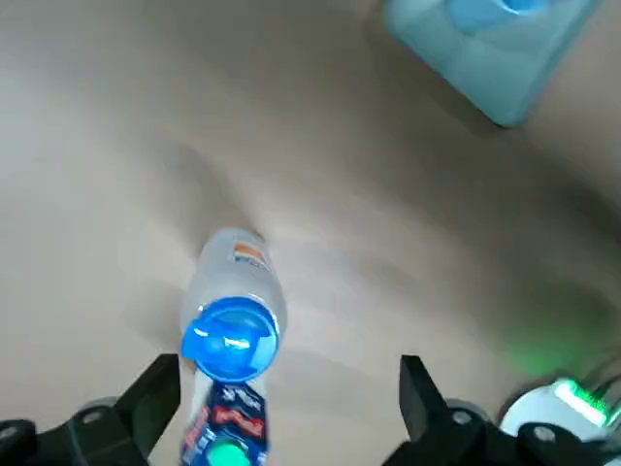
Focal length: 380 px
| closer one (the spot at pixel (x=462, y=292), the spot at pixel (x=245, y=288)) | The spot at pixel (x=245, y=288) |
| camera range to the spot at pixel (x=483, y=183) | 55.4 centimeters |
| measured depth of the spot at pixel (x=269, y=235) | 50.7 centimeters |
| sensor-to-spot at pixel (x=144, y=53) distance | 43.8 centimeters |
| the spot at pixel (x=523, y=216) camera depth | 57.7 centimeters |
